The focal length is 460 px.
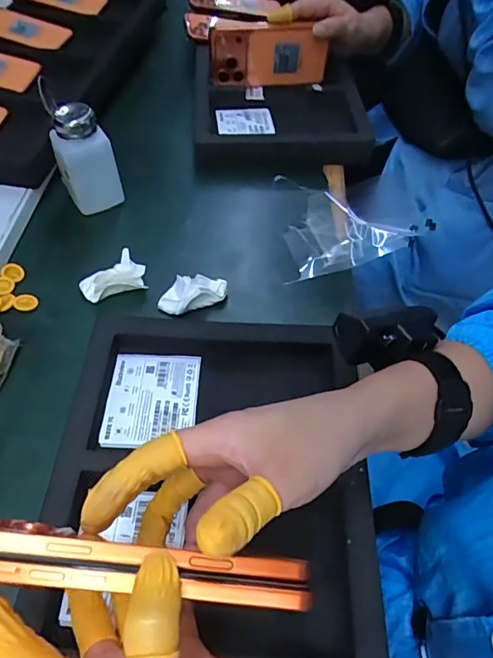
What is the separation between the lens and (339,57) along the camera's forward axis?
588 millimetres

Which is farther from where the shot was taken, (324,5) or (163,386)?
(324,5)

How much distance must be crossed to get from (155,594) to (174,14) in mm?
783

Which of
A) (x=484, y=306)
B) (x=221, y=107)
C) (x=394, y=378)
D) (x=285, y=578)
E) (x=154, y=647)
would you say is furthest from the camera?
(x=221, y=107)

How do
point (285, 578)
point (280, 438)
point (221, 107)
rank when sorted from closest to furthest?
point (285, 578), point (280, 438), point (221, 107)

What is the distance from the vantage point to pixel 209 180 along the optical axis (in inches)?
21.73

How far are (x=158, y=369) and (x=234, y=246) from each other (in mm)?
169

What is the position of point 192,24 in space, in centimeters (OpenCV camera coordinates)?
(-7.4, -42.0, 64.2)

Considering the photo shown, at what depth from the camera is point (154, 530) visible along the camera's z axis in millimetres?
272

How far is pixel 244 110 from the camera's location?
1.929ft

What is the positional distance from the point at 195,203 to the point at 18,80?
283mm

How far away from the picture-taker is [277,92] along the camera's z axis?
24.14 inches

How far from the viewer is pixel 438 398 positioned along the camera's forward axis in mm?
276

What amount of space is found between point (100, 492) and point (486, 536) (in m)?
0.195

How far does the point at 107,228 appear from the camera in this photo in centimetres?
50.5

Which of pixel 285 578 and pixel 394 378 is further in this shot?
pixel 394 378

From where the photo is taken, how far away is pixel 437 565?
30.4 centimetres

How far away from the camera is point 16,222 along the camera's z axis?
47.6cm

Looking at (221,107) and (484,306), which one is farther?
(221,107)

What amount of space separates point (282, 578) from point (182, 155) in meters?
0.473

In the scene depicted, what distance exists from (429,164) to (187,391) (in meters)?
0.487

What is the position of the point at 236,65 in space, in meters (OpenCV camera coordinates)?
(-0.012, -0.338, 0.595)

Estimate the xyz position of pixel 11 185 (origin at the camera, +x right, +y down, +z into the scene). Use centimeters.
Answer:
(-25.4, -15.5, 50.1)
